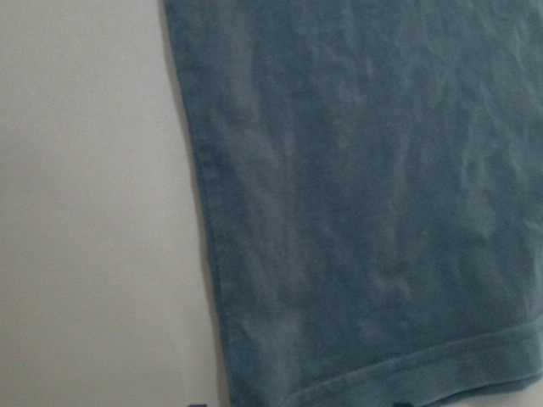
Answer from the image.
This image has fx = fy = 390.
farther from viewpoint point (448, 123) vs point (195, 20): point (448, 123)
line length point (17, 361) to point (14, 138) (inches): 3.3
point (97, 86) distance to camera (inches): 6.4
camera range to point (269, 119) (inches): 7.1
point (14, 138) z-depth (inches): 6.0
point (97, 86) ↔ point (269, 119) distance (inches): 2.9
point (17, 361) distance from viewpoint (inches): 5.5
